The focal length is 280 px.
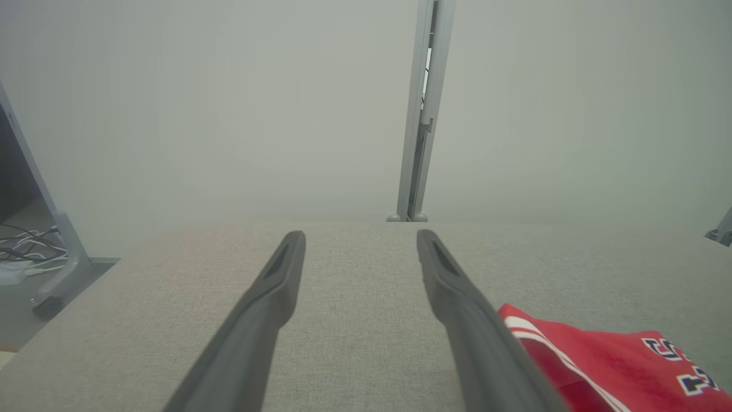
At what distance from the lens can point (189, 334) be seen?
0.268m

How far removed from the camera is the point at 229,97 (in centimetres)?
65.0

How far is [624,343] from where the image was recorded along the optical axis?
0.209 meters

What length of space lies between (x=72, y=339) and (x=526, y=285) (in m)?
0.503

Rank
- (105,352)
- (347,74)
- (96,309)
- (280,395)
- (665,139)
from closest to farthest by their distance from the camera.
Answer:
(280,395), (105,352), (96,309), (347,74), (665,139)

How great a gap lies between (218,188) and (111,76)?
1.116 ft

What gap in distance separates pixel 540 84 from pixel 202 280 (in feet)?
2.586

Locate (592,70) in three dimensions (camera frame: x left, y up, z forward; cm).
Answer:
(-52.4, 33.8, 63.4)

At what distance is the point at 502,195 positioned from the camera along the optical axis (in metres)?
0.788

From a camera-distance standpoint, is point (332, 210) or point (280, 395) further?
point (332, 210)

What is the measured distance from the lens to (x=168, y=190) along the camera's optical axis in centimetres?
75.8

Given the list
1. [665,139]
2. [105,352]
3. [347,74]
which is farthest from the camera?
[665,139]

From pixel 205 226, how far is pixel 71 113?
1.807 feet

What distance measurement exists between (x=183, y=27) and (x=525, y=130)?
0.827m

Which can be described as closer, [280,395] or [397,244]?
[280,395]

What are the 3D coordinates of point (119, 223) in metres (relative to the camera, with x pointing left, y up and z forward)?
(0.734, -0.024, 0.804)

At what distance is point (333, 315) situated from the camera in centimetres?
29.4

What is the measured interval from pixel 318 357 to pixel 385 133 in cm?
56.4

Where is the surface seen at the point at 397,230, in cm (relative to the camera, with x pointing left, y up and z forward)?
(-5.1, -2.5, 46.9)

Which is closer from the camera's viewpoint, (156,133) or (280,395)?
(280,395)

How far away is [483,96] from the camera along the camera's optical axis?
2.184 feet

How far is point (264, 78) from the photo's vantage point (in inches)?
24.91

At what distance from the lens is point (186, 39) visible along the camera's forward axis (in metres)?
0.592
